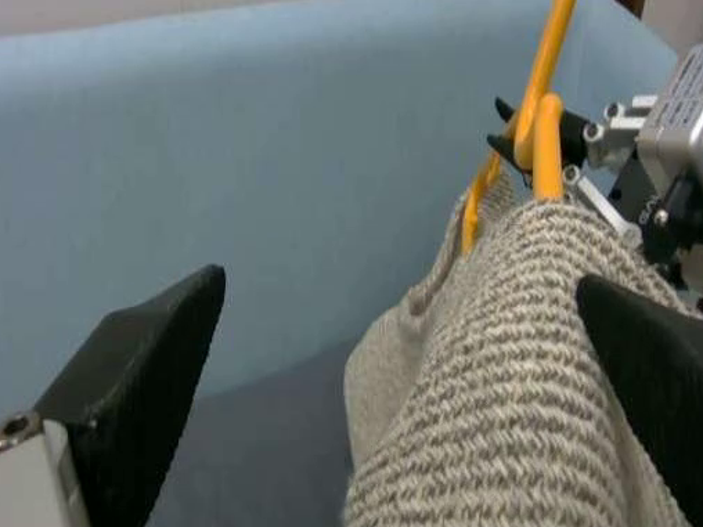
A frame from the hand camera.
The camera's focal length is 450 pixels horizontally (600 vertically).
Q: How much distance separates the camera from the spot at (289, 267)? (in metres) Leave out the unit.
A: 0.678
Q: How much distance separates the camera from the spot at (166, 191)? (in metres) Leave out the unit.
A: 0.580
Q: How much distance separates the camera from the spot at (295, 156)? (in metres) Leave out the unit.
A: 0.629
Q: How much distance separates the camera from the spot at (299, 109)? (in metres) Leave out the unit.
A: 0.611
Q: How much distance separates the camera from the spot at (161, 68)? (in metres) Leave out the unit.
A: 0.545
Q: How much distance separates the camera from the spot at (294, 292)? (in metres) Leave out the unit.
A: 0.696
